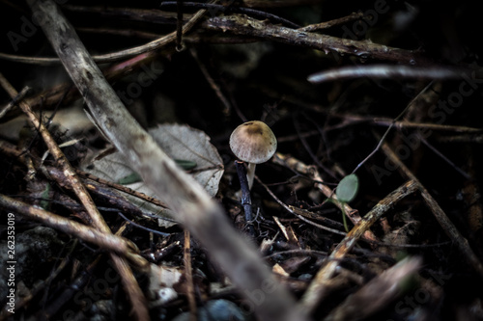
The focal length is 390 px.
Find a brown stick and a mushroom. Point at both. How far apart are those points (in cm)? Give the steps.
Brown stick: at (312, 40), depth ≈ 16.2 cm
Mushroom: at (253, 146), depth ≈ 15.9 cm
Difference across the image ≈ 5.1 cm
Depth difference = 16.2 − 15.9 = 0.3 cm
Straight-line distance = √(difference across the image² + depth difference²) = √(5.1² + 0.3²) = 5.1 cm
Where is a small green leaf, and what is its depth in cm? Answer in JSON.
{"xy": [348, 188], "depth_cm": 14.3}
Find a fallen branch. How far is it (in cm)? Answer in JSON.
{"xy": [350, 244], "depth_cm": 13.5}
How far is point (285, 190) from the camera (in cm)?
18.2
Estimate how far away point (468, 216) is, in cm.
15.8
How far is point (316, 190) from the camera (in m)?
0.180
